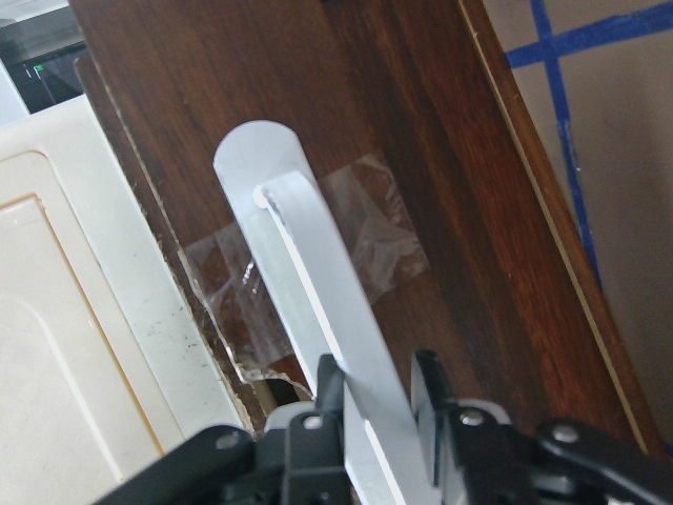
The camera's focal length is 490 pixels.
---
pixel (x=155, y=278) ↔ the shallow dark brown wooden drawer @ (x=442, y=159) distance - 6.2 in
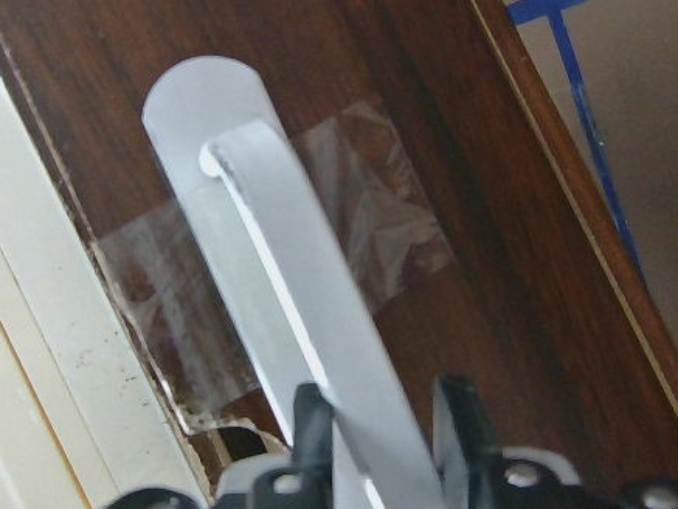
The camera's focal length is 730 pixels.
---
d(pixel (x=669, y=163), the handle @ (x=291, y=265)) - 7.6 in
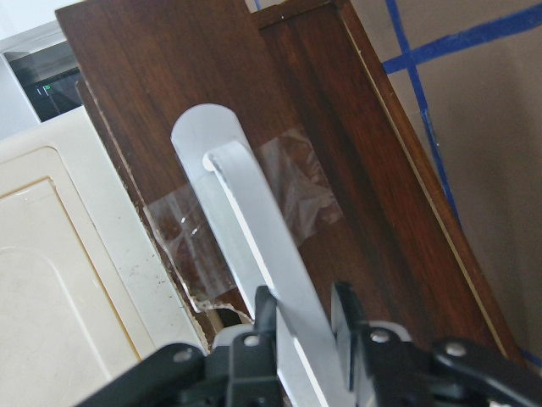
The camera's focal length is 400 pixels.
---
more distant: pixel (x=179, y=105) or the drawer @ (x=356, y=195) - The drawer @ (x=356, y=195)
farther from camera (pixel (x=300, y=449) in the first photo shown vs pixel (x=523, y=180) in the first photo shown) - Pixel (x=523, y=180) in the first photo shown
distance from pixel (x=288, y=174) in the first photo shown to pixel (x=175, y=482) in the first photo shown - 3.6 in
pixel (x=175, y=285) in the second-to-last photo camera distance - 6.7 in
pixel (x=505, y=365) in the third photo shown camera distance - 3.8 in
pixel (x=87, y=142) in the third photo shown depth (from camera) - 10.4 in
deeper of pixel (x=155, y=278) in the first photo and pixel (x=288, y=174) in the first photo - Pixel (x=155, y=278) in the first photo
